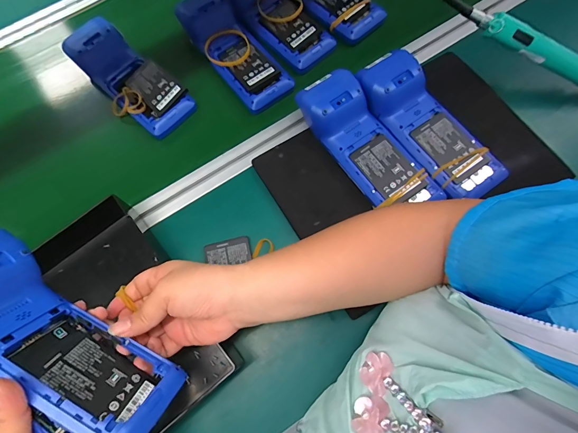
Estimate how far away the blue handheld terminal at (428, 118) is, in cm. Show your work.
Edges: (374, 61), (485, 194)
True span ≈ 22.2 cm
Apparent span = √((485 - 374)² + (194 - 61)²) = 173 px
Focal length ≈ 330 px
Distance = focal length · true span / apparent span = 330 · 22.2 / 173 = 42.3 cm
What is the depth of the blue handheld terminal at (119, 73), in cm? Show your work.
Edges: (73, 31), (180, 124)
True span ≈ 21.5 cm
Apparent span = √((180 - 73)² + (124 - 31)²) = 142 px
Distance = focal length · true span / apparent span = 330 · 21.5 / 142 = 50.0 cm
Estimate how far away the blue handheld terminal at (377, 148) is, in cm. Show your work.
Edges: (321, 77), (417, 202)
True span ≈ 20.3 cm
Apparent span = √((417 - 321)² + (202 - 77)²) = 158 px
Distance = focal length · true span / apparent span = 330 · 20.3 / 158 = 42.4 cm
